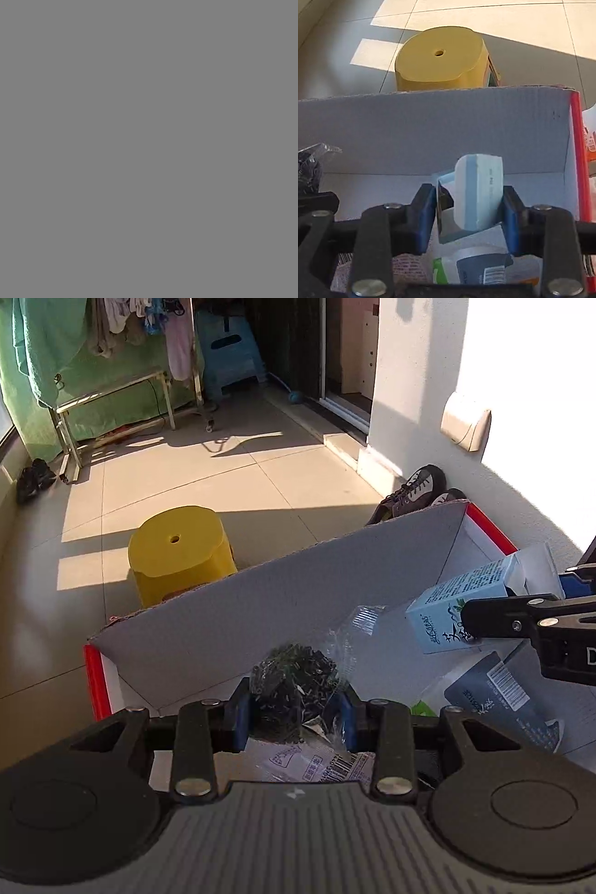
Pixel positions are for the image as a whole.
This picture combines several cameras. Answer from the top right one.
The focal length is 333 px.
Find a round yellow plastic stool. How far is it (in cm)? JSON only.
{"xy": [442, 64], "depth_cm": 71.3}
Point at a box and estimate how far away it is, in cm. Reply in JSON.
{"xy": [431, 131], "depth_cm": 25.9}
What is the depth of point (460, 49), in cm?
73.6
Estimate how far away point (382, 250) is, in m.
0.070
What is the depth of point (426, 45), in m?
0.761
